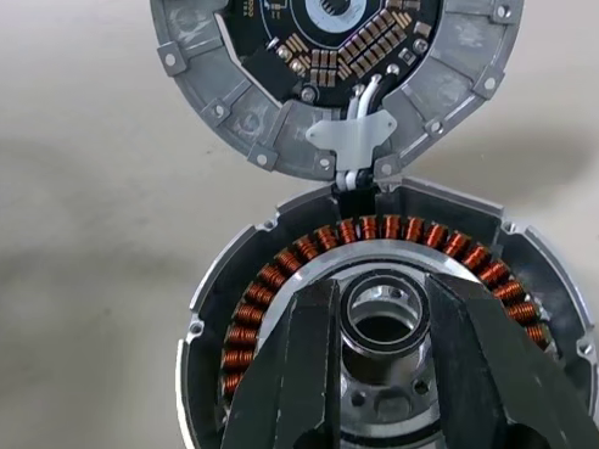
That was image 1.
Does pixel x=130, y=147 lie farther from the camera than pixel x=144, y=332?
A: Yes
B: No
A

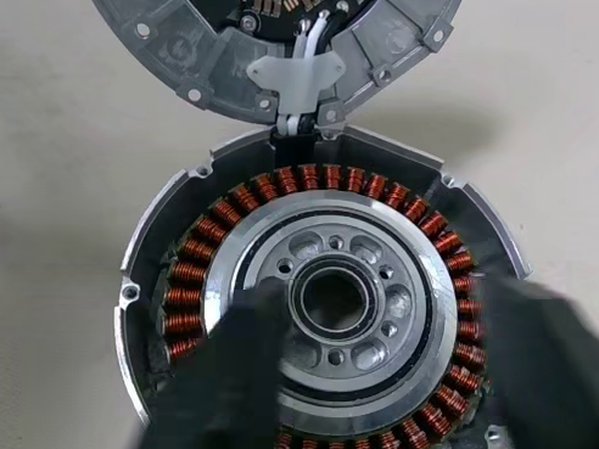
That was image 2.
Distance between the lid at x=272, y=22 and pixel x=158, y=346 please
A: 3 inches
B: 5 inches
A

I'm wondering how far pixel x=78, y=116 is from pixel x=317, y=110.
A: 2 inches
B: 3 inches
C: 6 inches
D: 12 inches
B

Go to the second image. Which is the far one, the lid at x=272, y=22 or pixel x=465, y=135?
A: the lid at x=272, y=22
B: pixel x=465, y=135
B

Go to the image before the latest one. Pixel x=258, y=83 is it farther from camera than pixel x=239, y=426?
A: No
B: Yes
B

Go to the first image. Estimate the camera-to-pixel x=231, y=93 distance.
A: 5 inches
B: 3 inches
A

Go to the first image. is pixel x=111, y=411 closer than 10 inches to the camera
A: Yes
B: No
A

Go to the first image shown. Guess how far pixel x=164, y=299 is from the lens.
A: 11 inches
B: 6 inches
B

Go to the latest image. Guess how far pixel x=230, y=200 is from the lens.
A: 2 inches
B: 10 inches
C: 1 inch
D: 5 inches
D

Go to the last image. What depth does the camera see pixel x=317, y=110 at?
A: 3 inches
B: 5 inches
B

